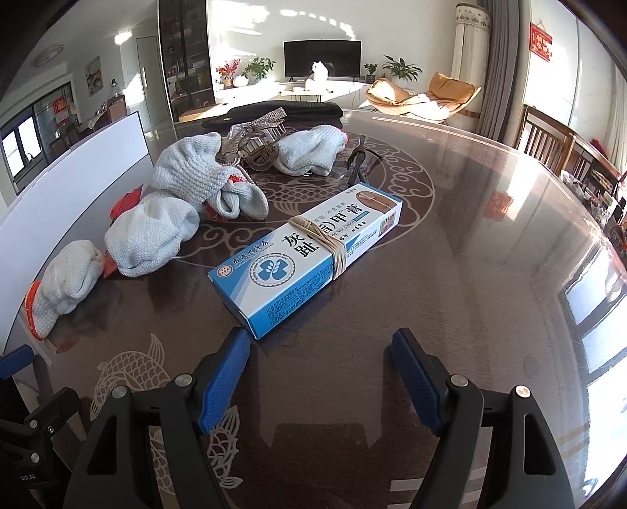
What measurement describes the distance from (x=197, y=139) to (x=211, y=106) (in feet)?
10.50

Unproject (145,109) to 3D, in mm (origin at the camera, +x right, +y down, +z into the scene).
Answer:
(-3168, -2958, 2854)

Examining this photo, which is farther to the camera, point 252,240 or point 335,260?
point 252,240

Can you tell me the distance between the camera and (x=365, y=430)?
0.09m

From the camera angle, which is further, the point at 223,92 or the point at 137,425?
the point at 223,92

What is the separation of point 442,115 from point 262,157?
1828 millimetres

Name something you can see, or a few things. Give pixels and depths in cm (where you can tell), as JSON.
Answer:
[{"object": "sparkly strap", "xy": [255, 137]}, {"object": "blue-and-white cream box", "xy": [309, 255], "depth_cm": 13.2}, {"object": "black pouch", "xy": [307, 111], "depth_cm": 39.7}, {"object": "container", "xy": [70, 183]}, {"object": "gloves", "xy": [156, 231], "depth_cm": 13.1}]

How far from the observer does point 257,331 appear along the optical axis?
4.52 inches

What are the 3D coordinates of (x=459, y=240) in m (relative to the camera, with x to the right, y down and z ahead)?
(0.120, -0.024, 0.178)

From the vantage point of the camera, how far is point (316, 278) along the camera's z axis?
0.13 m

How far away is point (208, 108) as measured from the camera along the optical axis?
2.29 meters

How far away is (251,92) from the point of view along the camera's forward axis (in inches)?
88.17

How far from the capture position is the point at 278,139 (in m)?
0.25

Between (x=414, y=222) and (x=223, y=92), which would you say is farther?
(x=223, y=92)

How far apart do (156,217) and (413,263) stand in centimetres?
18.1

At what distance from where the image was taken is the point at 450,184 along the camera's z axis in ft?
0.80

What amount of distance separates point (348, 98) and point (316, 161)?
2.67 metres

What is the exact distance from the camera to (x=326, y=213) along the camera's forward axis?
15.8 cm
